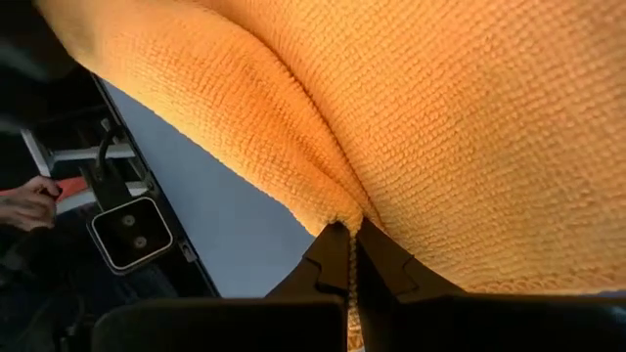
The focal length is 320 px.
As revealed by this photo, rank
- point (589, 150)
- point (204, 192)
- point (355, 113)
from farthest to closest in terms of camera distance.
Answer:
point (204, 192) → point (355, 113) → point (589, 150)

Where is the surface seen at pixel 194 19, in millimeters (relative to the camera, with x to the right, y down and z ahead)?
(-43, -56, 111)

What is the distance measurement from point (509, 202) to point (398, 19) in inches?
2.23

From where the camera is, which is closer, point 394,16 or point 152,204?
point 394,16

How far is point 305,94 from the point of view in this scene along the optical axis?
4.37 inches

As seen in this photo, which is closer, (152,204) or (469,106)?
(469,106)

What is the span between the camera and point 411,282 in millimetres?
64

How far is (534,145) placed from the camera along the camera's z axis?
2.97 inches

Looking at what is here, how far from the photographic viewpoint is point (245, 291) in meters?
0.216

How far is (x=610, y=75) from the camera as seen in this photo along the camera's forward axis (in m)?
0.065

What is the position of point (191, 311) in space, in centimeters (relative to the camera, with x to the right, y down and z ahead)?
(-1.4, 1.5, 3.5)

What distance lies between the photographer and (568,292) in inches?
3.16

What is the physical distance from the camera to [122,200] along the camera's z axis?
23.8 centimetres

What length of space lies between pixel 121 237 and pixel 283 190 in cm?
17.9

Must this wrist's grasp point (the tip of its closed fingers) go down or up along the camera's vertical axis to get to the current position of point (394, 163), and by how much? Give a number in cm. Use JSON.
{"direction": "up", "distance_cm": 2.3}

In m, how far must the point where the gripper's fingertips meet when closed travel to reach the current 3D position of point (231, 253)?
0.125

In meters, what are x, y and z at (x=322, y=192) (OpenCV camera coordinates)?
(0.002, 0.005, 0.101)

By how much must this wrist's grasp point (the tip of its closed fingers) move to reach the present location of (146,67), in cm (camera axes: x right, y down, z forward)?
(-7.0, -5.7, 0.1)

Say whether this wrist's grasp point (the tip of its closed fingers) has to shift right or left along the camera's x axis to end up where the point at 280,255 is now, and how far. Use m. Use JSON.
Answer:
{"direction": "left", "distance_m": 0.030}

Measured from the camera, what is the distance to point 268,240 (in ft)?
0.566

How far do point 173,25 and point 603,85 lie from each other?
12.2 cm

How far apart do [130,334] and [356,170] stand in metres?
0.081

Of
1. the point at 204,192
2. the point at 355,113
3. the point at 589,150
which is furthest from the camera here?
the point at 204,192

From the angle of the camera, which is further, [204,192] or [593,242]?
[204,192]

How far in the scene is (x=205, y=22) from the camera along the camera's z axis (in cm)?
11.1
